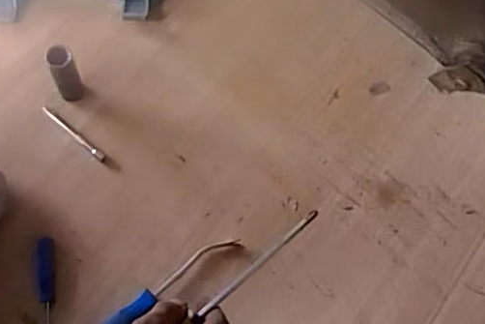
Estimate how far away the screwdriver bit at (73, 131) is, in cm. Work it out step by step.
Edges: (43, 106), (105, 161)
Actual size ≈ 9.4 cm
Size in pixels = √((105 - 43)² + (161 - 106)²) = 83 px
Focal length ≈ 570 px
Depth = focal length · actual size / size in pixels = 570 · 9.4 / 83 = 64.6 cm
